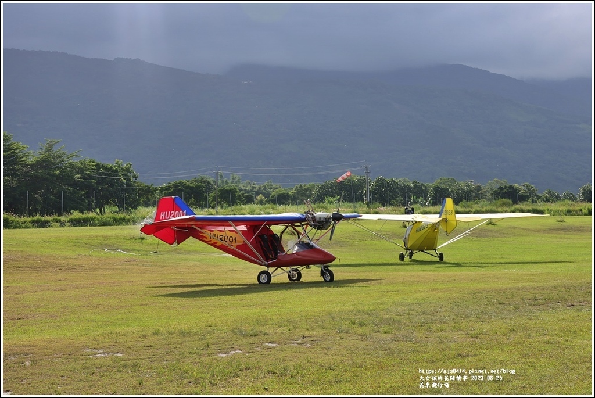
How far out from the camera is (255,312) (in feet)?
55.3

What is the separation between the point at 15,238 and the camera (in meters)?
36.6

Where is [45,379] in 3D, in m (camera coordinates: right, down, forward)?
(-3.68, 2.63, 10.61)

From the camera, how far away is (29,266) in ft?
92.1

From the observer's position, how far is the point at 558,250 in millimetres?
38406

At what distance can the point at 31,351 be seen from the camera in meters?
12.6

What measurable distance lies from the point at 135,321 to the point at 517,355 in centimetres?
818

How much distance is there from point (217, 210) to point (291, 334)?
53.6 m

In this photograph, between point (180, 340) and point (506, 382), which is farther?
point (180, 340)

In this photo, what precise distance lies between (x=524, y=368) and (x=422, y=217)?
25579mm

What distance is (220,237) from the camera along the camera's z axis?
992 inches

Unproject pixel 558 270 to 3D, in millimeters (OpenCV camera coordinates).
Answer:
(9300, 2545, 25906)

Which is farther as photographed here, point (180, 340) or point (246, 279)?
point (246, 279)

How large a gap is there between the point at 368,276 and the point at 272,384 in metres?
15.7

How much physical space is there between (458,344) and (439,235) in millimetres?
42105

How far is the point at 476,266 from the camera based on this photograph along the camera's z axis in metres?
30.4

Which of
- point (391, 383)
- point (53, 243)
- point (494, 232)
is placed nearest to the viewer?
point (391, 383)

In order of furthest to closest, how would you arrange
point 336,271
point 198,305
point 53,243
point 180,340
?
point 53,243, point 336,271, point 198,305, point 180,340

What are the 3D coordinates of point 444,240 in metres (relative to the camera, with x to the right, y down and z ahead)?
(10.21, 2.91, 50.62)

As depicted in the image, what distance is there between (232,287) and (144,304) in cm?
482

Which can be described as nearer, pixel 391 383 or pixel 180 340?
pixel 391 383

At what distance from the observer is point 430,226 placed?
34.7m

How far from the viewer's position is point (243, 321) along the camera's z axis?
15344 mm
